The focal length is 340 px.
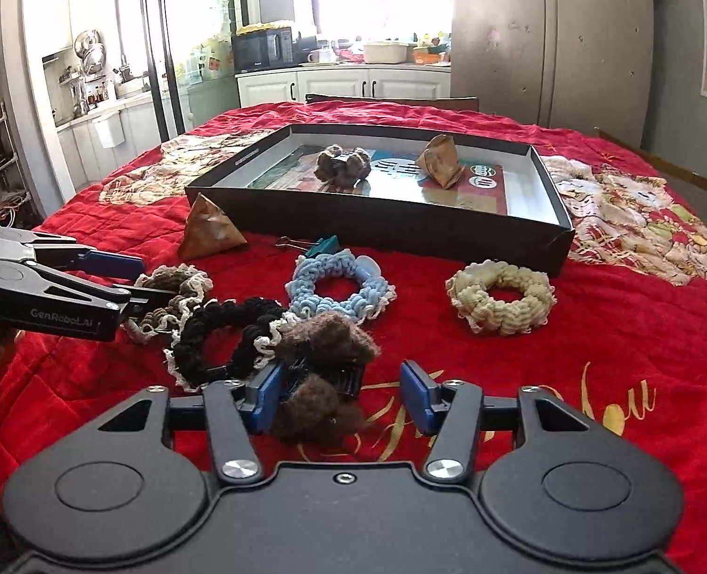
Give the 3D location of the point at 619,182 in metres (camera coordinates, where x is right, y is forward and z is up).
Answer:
(0.380, 0.373, 0.146)

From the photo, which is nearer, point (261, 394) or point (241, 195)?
point (261, 394)

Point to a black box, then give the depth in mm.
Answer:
[393,222], 243 mm

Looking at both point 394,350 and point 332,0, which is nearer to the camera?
point 394,350

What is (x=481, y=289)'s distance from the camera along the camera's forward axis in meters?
0.19

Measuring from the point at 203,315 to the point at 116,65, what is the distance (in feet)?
13.63

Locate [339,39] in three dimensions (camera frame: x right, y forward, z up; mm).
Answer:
(-77, 1845, 1598)

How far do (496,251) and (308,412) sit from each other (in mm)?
176

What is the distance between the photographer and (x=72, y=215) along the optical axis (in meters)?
0.36

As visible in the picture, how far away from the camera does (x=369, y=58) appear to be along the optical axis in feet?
5.54

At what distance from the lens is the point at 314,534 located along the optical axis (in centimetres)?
4.2

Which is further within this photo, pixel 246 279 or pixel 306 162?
pixel 306 162

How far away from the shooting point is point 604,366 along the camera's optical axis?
0.531ft

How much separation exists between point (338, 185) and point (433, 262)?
5.80 inches

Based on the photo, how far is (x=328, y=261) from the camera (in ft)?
0.73

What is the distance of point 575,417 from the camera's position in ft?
0.22

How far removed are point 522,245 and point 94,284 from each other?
269mm

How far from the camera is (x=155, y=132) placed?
7.020ft
